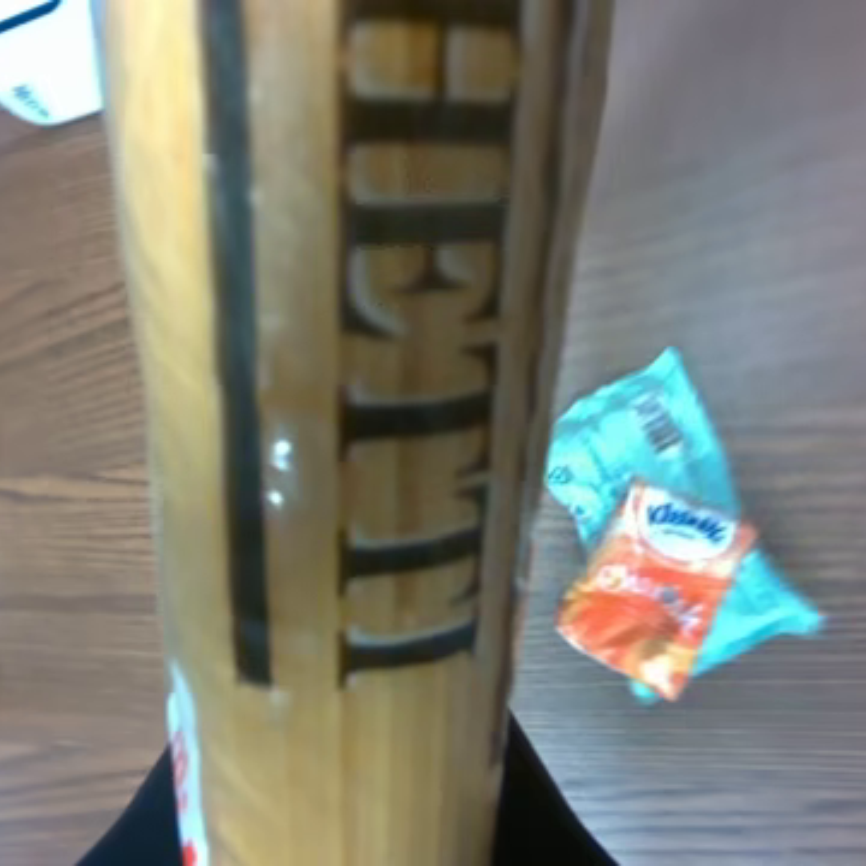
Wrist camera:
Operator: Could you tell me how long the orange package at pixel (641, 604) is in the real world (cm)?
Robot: Roughly 7.1 centimeters.
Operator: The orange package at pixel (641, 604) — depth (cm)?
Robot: Roughly 30.3 centimeters.
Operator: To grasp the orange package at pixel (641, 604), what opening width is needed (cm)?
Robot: About 4.7 centimeters across.
